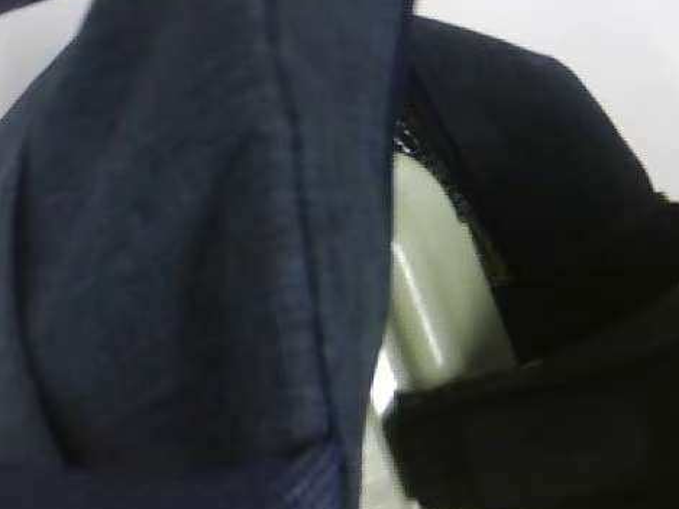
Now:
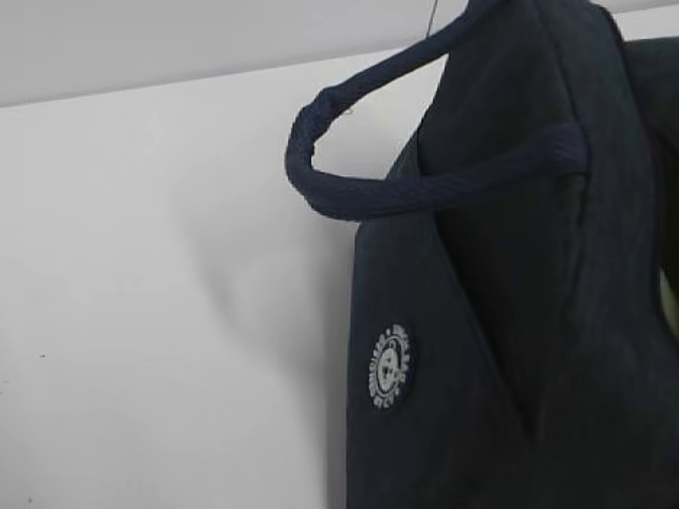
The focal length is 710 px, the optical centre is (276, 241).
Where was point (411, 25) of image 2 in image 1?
out of view
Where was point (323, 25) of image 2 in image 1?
out of view
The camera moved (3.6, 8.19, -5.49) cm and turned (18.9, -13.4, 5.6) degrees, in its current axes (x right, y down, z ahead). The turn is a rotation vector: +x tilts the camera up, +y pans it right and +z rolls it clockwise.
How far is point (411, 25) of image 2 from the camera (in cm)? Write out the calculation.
Match in image 1: out of view, so can't triangulate
Depth ~ 49.5 cm
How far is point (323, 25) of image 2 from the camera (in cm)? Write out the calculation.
Match in image 1: out of view, so can't triangulate
Depth ~ 46.1 cm
